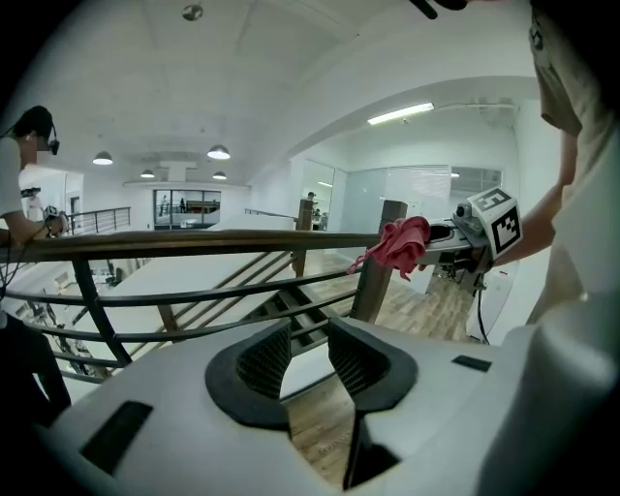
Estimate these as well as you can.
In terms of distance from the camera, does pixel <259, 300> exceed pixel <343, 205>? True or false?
False
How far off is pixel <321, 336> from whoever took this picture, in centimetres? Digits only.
152
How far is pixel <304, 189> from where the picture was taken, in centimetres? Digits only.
352
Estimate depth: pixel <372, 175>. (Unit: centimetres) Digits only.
329
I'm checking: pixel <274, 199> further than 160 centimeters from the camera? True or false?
True
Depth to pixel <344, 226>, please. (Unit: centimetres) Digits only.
419
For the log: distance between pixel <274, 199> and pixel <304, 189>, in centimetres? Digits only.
92
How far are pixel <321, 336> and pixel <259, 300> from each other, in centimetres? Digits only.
117
